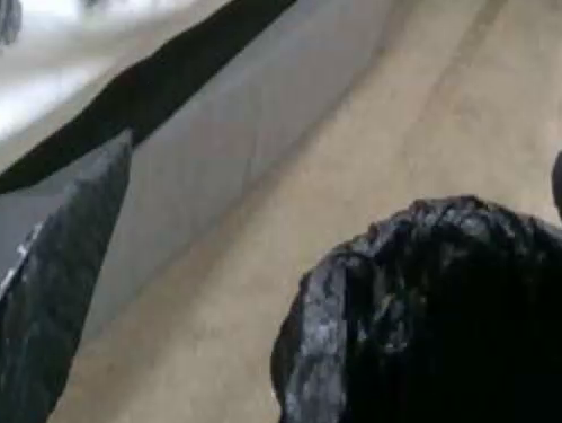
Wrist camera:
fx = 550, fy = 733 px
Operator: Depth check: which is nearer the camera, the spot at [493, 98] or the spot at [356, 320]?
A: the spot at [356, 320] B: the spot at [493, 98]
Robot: A: the spot at [356, 320]
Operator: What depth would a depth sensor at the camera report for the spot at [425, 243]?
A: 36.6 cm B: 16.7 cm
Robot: A: 36.6 cm
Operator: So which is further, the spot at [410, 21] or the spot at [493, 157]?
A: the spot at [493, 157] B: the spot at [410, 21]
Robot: B: the spot at [410, 21]
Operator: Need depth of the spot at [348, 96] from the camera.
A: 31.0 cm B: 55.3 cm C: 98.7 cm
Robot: C: 98.7 cm
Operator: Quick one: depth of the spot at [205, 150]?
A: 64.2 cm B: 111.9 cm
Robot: A: 64.2 cm
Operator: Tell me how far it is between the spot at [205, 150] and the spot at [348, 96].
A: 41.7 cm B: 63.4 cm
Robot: A: 41.7 cm
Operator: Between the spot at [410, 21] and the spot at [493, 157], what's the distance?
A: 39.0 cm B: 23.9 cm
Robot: A: 39.0 cm
